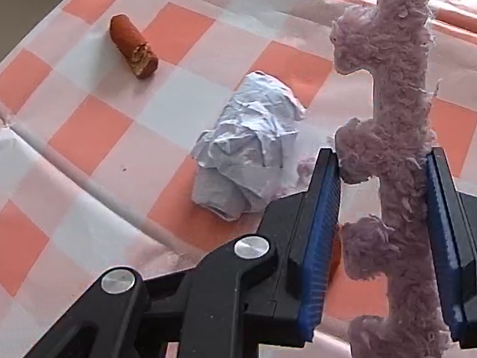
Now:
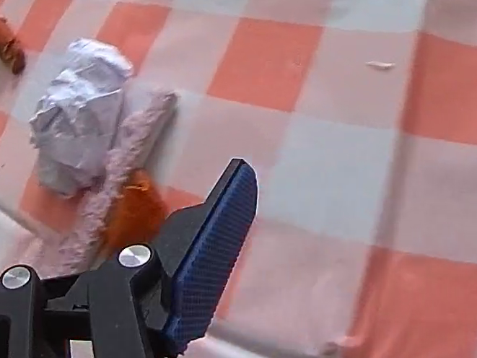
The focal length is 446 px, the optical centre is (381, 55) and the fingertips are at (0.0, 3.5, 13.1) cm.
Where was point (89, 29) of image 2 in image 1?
[241, 59]
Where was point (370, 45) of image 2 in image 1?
out of view
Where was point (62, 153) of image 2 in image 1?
[248, 180]
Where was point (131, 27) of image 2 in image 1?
[293, 69]
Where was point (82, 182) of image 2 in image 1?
[252, 209]
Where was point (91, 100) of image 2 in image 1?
[280, 136]
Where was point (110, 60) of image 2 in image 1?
[292, 101]
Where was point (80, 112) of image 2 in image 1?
[271, 144]
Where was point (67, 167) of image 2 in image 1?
[249, 193]
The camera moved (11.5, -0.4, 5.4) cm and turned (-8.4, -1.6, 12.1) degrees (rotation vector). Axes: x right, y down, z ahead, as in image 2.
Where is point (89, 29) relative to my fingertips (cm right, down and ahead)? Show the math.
Match in image 1: (241, 59)
Lens distortion: too large to triangulate
Depth by eye ≈ 27.9 cm
Right of the camera ≈ -21.7 cm
Down from the camera ≈ -1.9 cm
From the fingertips = (right, down, depth) - fingertips = (-21.7, -1.9, 27.9) - (0.0, 3.5, 13.1) = (-21.7, -5.4, 14.8) cm
Would the fingertips close on that exact spot? no
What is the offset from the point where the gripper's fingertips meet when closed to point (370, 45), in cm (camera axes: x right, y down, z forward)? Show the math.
Match in image 1: out of view, so can't triangulate
Depth by eye ≈ 24.3 cm
Right of the camera = (x - centre x) × depth / focal length = (370 - 381) × 24.3 / 446 = -0.6 cm
Down from the camera = (y - centre y) × depth / focal length = (45 - 55) × 24.3 / 446 = -0.5 cm
From the fingertips = (right, down, depth) - fingertips = (-0.6, -0.5, 24.3) - (0.0, 3.5, 13.1) = (-0.6, -4.0, 11.2) cm
Would the fingertips close on that exact spot? no
